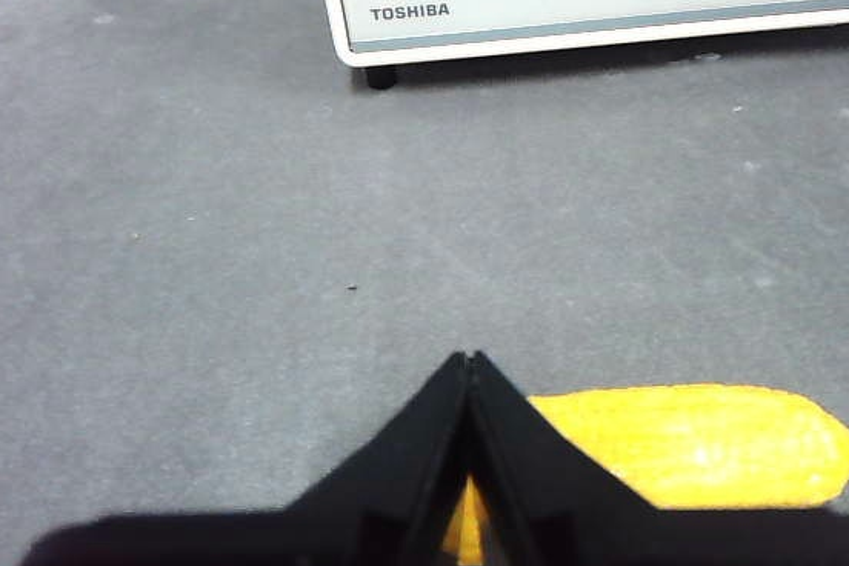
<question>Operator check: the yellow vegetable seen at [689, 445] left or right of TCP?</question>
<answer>Right</answer>
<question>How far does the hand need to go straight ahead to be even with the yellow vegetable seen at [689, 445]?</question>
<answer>4.4 centimetres</answer>
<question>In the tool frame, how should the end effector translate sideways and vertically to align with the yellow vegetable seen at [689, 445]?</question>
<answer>5.6 centimetres right, 4.2 centimetres down</answer>
